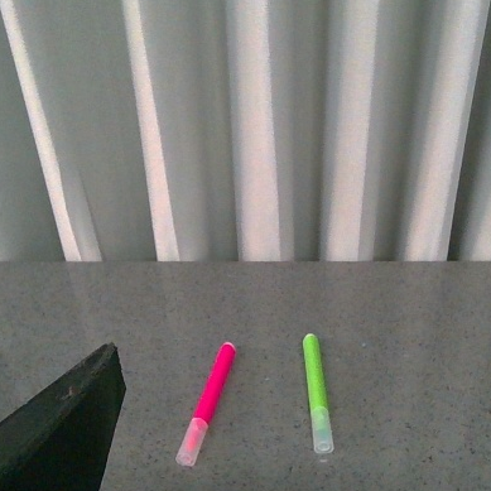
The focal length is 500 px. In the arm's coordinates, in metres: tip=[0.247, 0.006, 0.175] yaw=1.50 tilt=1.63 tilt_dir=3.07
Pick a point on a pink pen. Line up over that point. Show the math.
Pink pen: pixel (208, 403)
Going straight down, the gripper lands: below the image
Gap right in the image: about -0.076 m
Gap up in the image: about 0.246 m
Image right, in the arm's axes = (cos(yaw), sin(yaw)) = (cos(1.50), sin(1.50)) = (0.071, 0.997)
Image up, in the arm's axes = (-sin(yaw), cos(yaw)) = (-0.997, 0.071)
Move = gap right * image right + gap up * image up = -0.076 * (0.071, 0.997) + 0.246 * (-0.997, 0.071) = (-0.251, -0.058) m
New position = tip + move = (0.247, 0.006) + (-0.251, -0.058) = (-0.004, -0.052) m
Length of the move = sqrt((-0.251)^2 + (-0.058)^2) = 0.258 m
Lined up to begin with (within 0.02 m)? 0.258 >= 0.02, so no
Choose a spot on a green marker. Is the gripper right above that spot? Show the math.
Green marker: pixel (316, 389)
Going straight down, the gripper lands: below the image
Gap right in the image: about 0.017 m
Gap up in the image: about 0.264 m
Image right, in the arm's axes = (cos(yaw), sin(yaw)) = (cos(1.50), sin(1.50)) = (0.071, 0.997)
Image up, in the arm's axes = (-sin(yaw), cos(yaw)) = (-0.997, 0.071)
Move = gap right * image right + gap up * image up = 0.017 * (0.071, 0.997) + 0.264 * (-0.997, 0.071) = (-0.262, 0.036) m
New position = tip + move = (0.247, 0.006) + (-0.262, 0.036) = (-0.015, 0.042) m
Length of the move = sqrt((-0.262)^2 + 0.036^2) = 0.264 m
Lined up (within 0.02 m)? 0.264 >= 0.02, so no
